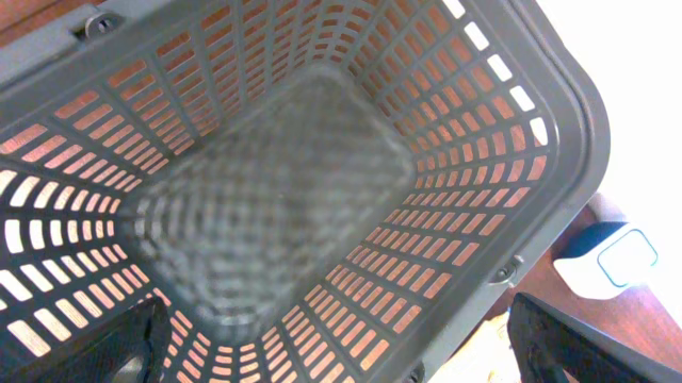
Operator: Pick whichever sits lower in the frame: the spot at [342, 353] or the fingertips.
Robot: The spot at [342, 353]
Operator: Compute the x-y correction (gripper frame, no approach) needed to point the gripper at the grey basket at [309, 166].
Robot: Left: 4.4 cm, down: 10.3 cm
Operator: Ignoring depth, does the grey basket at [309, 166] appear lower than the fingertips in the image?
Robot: No
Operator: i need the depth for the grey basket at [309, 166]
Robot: 46.9 cm
